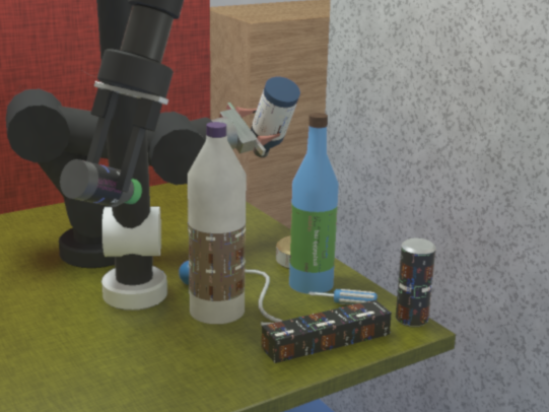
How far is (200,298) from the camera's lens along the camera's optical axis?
1.337 meters

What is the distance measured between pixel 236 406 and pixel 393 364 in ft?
0.867

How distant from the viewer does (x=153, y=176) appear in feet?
6.213

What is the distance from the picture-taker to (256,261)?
5.112 feet

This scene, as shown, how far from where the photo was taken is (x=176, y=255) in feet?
5.166

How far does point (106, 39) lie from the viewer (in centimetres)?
119.0

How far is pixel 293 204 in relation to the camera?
1410mm

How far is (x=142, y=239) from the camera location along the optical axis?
53.00 inches

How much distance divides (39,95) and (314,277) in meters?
0.552

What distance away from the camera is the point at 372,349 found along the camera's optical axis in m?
1.284

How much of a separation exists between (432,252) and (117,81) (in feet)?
1.899

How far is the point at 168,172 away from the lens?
1434 mm

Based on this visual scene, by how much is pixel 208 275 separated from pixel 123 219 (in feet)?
0.523

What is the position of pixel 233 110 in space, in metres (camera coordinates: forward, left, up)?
(1.555, 0.073, 0.174)

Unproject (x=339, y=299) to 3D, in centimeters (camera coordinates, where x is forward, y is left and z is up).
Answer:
(140.4, -10.6, -15.4)

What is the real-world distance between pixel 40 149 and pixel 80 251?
0.197 metres

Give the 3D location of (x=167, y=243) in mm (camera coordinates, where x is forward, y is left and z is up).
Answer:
(1623, 201, -70)
